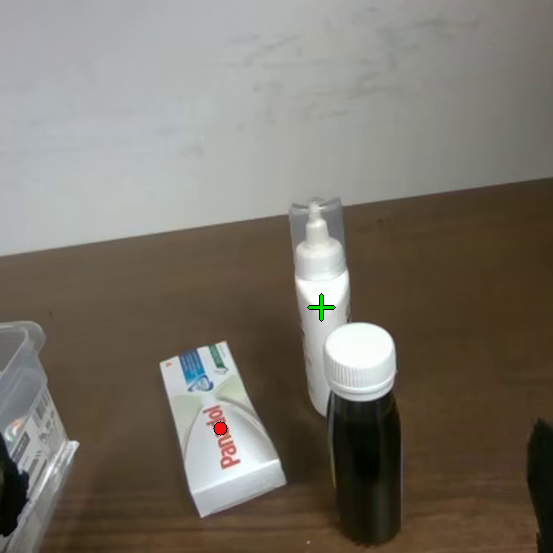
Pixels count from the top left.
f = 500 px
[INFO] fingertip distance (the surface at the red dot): 212 mm
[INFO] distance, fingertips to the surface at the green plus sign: 187 mm
